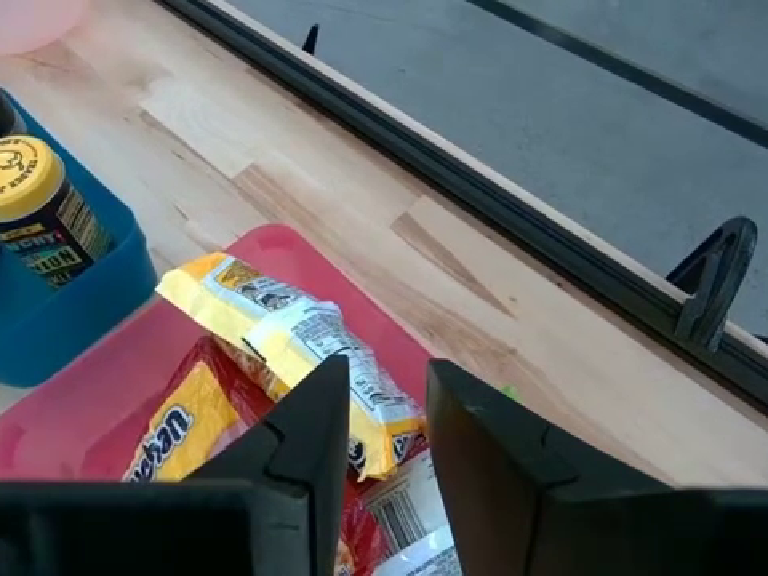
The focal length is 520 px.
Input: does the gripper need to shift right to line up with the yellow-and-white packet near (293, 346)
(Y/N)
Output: N
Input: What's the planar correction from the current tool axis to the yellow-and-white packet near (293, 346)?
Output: left: 29 mm; down: 33 mm
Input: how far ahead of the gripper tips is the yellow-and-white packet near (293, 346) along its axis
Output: about 82 mm
